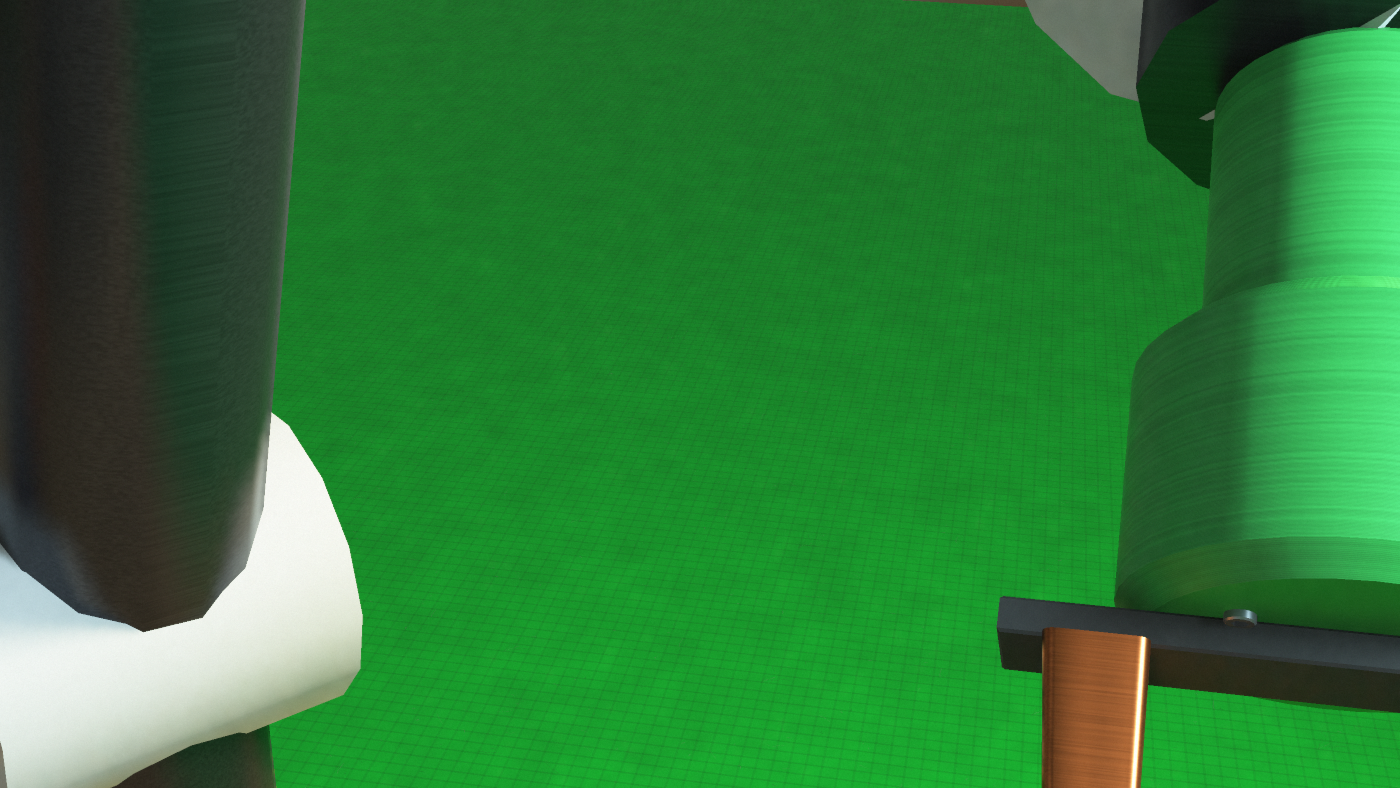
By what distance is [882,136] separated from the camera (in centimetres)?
364.0

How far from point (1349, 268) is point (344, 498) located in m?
2.051

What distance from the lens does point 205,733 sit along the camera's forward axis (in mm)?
535

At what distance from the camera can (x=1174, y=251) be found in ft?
10.053

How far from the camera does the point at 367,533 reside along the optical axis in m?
2.168

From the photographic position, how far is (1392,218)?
11.03 inches

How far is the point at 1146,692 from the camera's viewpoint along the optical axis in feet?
0.873

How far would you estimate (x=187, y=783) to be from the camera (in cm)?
54.3

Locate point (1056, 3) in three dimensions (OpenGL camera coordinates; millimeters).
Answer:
(71, 78, -351)

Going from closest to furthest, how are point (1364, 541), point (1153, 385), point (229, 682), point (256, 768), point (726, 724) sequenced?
point (1364, 541) < point (1153, 385) < point (229, 682) < point (256, 768) < point (726, 724)

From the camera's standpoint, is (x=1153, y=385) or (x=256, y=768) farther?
(x=256, y=768)

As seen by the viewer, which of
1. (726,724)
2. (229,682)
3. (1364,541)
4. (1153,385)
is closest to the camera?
(1364,541)

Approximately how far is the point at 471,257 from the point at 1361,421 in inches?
110.30

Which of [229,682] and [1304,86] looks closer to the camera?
[1304,86]

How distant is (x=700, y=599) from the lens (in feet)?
6.695

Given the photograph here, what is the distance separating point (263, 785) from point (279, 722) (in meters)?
1.296

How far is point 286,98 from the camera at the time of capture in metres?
0.422

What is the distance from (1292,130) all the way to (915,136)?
3.401 m

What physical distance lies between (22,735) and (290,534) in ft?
0.309

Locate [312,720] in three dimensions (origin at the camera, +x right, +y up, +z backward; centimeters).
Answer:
(-40.2, -33.8, -182.4)

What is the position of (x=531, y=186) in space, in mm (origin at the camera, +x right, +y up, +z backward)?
(-319, 393, -3336)

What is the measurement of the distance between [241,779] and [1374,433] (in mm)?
408

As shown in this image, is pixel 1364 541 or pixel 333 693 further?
pixel 333 693
